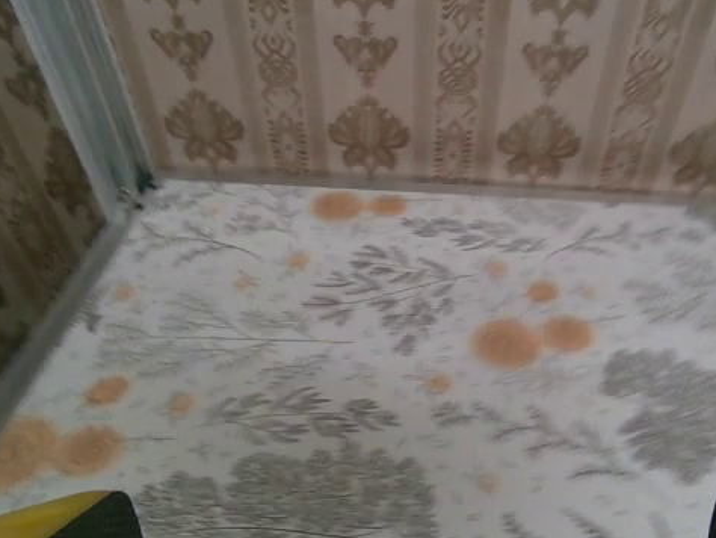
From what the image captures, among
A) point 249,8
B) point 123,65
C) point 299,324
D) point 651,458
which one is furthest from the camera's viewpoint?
point 123,65

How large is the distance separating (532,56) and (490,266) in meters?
0.163

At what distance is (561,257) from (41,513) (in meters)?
0.384

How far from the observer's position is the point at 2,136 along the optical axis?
0.433 m

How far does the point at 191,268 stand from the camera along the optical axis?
1.408 ft

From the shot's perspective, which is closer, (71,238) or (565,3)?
(565,3)

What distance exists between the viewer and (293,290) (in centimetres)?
40.5

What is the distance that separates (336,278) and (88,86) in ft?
0.827

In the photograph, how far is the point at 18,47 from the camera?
443 mm

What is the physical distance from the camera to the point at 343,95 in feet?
1.581

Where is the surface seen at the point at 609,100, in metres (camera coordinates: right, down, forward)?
(0.195, -0.131, 0.446)

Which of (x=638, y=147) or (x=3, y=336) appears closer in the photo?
(x=3, y=336)

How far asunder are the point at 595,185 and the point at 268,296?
0.296m

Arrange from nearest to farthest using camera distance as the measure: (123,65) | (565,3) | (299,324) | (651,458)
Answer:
(651,458) < (299,324) < (565,3) < (123,65)

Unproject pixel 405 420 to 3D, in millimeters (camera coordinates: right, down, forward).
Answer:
(27, 85, 323)

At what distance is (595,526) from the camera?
27.0 cm

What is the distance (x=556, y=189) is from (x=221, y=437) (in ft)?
1.140

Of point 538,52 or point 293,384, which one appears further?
point 538,52

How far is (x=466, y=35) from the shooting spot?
0.435 m

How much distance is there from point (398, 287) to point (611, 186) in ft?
0.751

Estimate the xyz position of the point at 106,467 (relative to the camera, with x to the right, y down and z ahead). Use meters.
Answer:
(-0.131, 0.105, 0.315)

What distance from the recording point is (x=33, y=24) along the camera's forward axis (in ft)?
1.454

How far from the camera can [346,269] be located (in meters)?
0.418
